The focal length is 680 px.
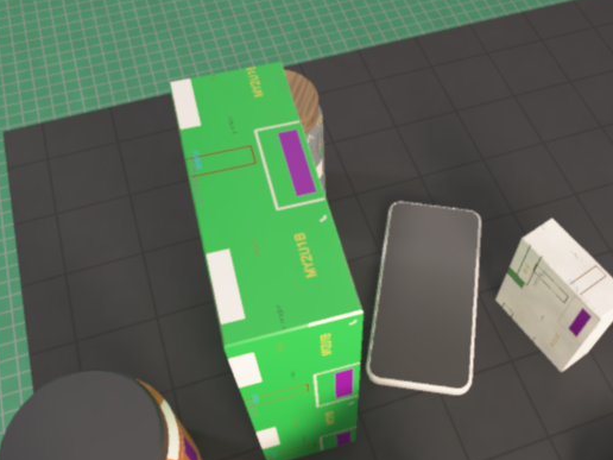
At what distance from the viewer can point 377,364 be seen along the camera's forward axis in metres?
0.466

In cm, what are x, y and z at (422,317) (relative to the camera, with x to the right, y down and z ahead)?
(8.3, 6.3, 48.3)

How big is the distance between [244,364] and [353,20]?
1.482 m

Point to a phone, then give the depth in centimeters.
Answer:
(427, 300), 49.0 centimeters

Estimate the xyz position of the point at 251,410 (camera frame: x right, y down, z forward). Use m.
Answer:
(-0.028, 0.091, 0.345)

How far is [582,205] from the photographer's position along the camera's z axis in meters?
0.539

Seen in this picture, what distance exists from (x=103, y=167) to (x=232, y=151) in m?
0.282

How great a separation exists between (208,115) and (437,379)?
239 millimetres

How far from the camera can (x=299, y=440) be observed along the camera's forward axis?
0.411 m

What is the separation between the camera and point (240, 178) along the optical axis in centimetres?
32.0

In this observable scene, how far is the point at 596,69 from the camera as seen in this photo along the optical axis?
0.619 meters

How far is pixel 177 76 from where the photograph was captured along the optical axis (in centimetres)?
157.7

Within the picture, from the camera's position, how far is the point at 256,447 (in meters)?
0.448

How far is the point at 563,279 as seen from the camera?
0.405 m

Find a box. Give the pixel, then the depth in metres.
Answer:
(560, 294), 0.416 metres
